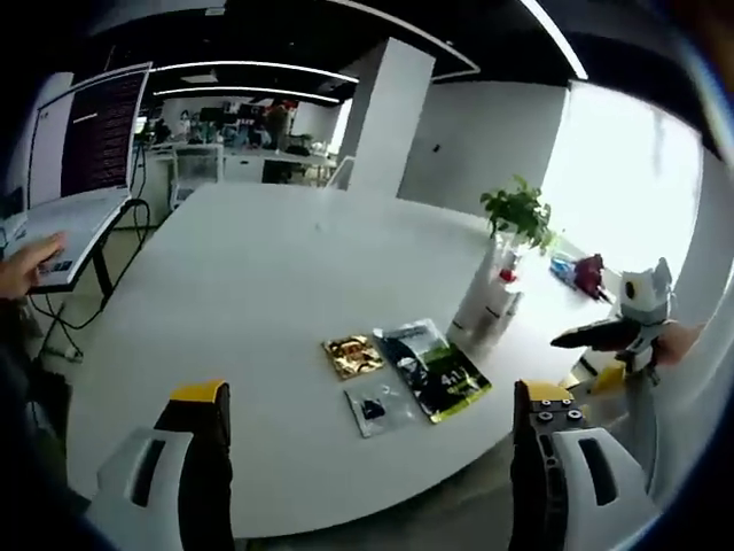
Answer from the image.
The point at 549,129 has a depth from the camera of 178 cm.
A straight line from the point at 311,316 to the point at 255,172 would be 224 cm long.
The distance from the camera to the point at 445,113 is 294 cm.
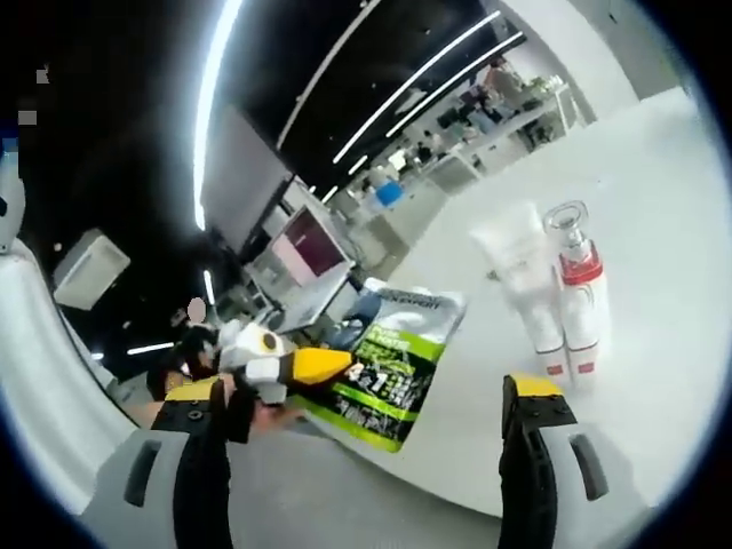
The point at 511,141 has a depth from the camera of 176 cm.
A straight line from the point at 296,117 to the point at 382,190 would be 176 cm long.
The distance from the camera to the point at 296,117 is 298 cm.
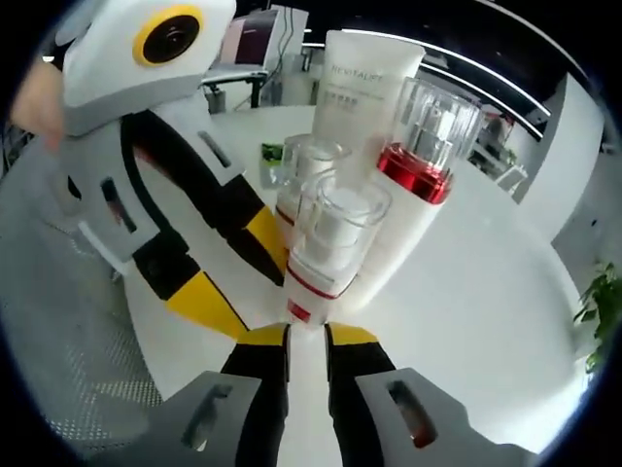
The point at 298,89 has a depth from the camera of 303 cm.
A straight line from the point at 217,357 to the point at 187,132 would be 15 cm long.
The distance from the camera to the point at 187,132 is 8 cm.
